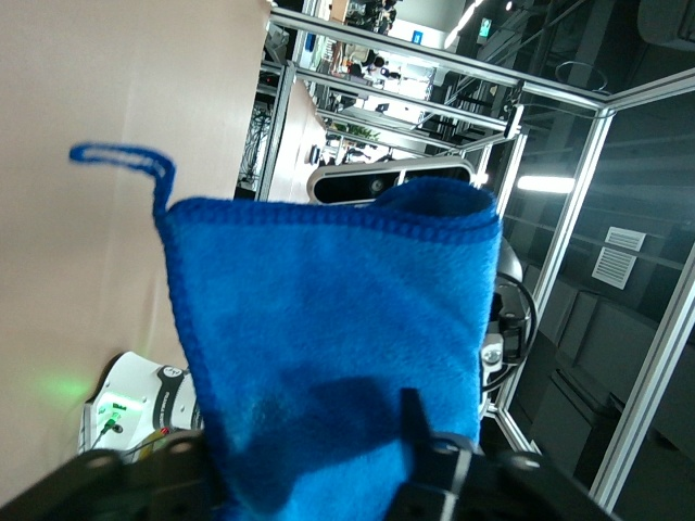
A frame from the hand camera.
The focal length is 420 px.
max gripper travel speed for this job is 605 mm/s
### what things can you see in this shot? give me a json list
["blue cloth", "black gripper fingers", "metal frame", "camera bar", "white device with a green light", "tabletop", "ceiling lights", "wall vents"]

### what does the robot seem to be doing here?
it seems to be handling a cloth with its gripper.

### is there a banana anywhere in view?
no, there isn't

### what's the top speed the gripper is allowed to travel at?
605 mm/s

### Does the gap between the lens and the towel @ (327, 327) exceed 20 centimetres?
No

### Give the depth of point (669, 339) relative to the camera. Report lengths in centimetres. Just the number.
83.9

